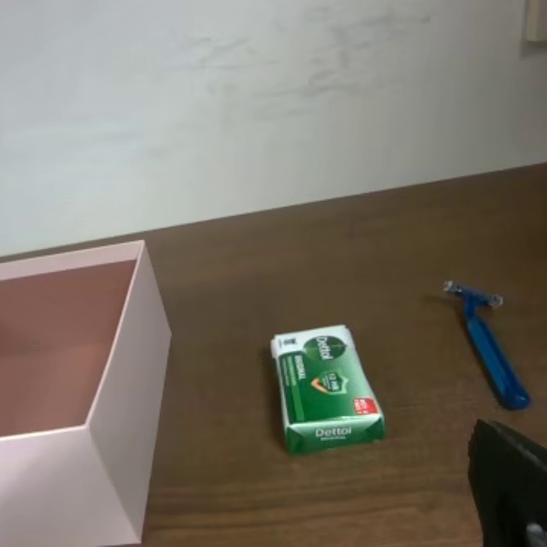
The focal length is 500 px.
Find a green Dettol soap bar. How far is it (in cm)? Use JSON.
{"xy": [330, 407], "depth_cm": 28.8}
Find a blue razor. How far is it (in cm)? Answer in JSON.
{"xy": [512, 397], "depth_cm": 29.3}
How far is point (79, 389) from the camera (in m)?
0.389
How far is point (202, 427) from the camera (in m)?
0.329
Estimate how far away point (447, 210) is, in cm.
53.3
